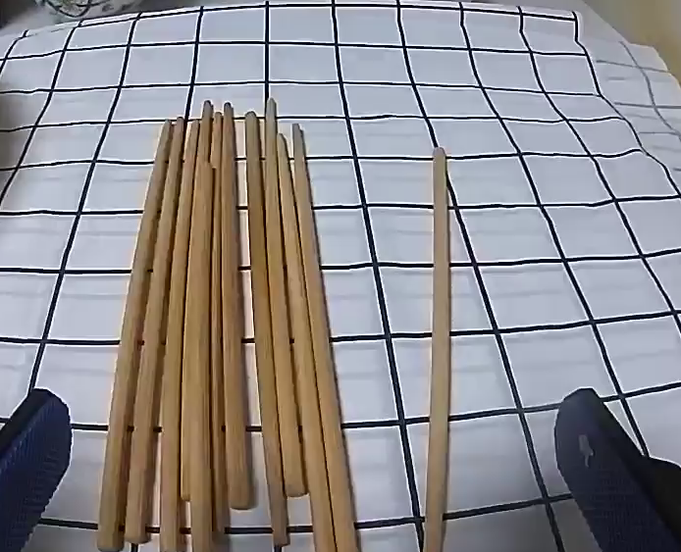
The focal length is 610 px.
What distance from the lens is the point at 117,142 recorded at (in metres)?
0.316

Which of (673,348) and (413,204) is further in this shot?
(413,204)

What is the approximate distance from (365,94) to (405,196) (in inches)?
3.82

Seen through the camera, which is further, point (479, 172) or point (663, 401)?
point (479, 172)

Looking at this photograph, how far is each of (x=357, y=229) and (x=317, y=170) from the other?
0.047 meters

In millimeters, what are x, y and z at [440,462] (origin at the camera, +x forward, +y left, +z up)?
(206, -36, -66)

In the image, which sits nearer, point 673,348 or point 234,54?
point 673,348

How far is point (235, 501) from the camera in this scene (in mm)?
189

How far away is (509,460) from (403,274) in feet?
0.317

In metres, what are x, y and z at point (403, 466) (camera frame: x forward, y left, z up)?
(0.205, -0.023, -0.067)

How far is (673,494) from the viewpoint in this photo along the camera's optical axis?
0.245 feet

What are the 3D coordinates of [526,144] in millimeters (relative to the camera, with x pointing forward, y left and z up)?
(335, -109, 76)

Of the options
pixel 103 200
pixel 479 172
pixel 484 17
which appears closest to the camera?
pixel 103 200

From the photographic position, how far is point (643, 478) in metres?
0.079

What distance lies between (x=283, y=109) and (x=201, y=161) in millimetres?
70

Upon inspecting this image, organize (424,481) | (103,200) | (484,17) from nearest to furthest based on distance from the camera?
(424,481), (103,200), (484,17)

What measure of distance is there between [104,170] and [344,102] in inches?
5.86

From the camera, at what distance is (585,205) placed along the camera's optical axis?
0.305 m

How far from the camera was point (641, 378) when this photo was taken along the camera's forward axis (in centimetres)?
23.3

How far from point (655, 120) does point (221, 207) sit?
1.010 ft

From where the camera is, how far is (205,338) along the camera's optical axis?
0.756 ft

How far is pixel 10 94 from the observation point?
0.340 meters

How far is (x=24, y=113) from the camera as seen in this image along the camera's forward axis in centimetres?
33.1
